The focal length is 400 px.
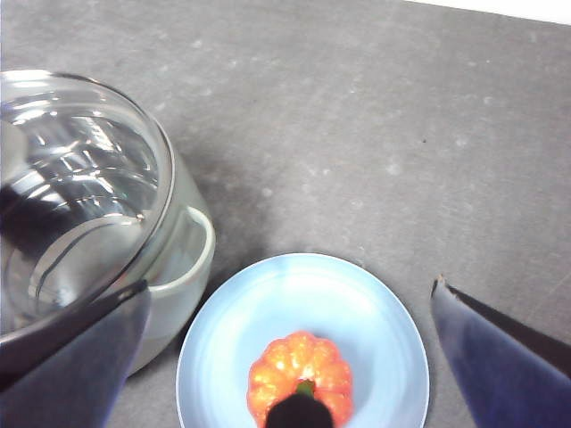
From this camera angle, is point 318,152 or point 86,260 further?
point 318,152

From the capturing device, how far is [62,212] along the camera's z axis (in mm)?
391

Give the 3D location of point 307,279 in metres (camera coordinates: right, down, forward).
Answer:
(0.014, 0.062, 0.375)

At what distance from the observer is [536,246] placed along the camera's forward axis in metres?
0.384

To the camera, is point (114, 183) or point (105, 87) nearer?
point (105, 87)

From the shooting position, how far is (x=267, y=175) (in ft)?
1.504

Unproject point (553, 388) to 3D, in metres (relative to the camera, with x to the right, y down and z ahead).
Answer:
(0.052, 0.035, 0.080)

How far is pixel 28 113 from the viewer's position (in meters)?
0.343

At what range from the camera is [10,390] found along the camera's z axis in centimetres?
7.0

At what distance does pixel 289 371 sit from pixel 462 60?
466mm

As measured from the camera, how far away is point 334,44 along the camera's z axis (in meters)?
0.581

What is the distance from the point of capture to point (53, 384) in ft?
0.268

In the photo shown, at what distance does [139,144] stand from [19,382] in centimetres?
30.2

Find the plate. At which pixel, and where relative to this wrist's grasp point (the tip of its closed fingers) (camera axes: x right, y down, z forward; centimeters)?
(357, 312), offset (5.8, 6.3, 22.6)

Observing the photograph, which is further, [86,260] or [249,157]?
[249,157]

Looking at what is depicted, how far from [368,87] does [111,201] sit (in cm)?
34.1

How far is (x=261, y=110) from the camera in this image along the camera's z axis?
1.696 ft

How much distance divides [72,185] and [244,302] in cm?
20.1
